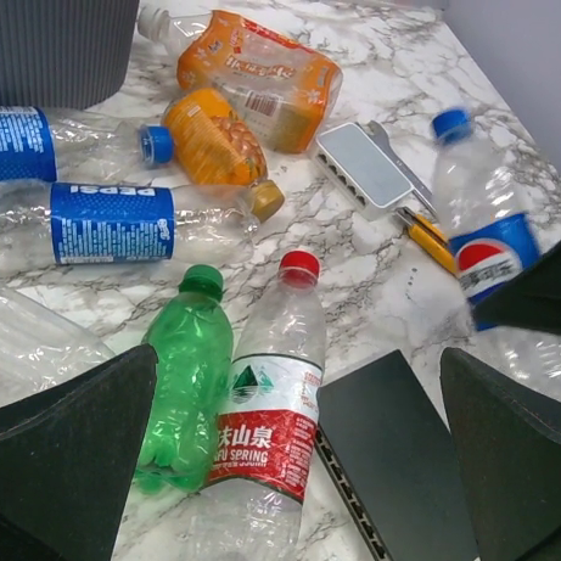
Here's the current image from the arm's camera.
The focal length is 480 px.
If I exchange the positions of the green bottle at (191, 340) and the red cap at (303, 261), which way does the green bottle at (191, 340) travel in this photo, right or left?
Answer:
right
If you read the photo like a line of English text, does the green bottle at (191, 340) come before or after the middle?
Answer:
before
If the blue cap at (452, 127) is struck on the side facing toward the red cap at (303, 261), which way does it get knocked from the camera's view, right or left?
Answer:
right
